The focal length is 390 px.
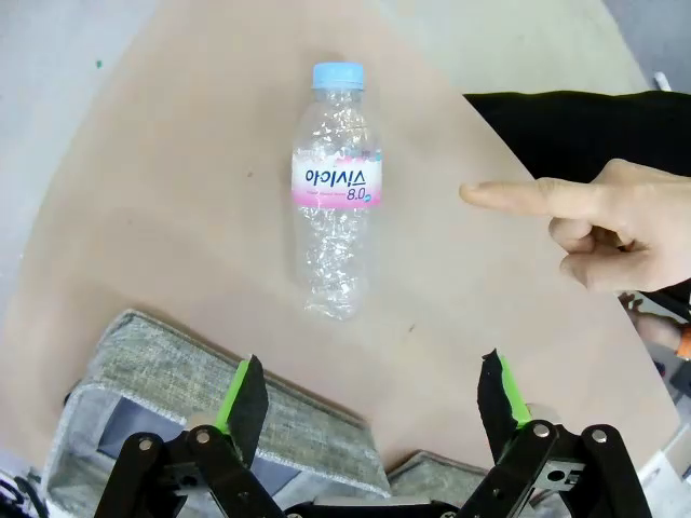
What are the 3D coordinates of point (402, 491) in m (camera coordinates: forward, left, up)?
(0.376, -0.060, -0.247)

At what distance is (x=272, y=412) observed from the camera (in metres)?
0.296

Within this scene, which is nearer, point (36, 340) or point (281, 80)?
point (281, 80)

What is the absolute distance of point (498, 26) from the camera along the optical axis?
40.83 inches

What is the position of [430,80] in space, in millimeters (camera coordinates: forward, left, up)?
(262, -61, 136)

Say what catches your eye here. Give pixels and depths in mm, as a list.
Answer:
- bottle (336, 201): 234 mm

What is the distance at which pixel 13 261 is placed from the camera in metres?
0.279

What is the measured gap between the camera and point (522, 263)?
0.340 m

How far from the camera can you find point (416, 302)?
33.2 centimetres

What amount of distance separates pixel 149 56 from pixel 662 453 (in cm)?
199.7

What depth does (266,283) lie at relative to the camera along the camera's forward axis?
29.9 cm

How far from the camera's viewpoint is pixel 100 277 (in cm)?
26.8

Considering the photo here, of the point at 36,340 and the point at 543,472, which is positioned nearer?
the point at 543,472

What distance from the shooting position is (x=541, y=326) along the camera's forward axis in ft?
1.237

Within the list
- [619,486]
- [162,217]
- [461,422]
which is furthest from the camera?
[461,422]

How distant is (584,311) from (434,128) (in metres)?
0.277

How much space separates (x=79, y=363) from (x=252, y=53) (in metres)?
0.298

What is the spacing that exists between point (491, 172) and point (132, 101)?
27.9 cm
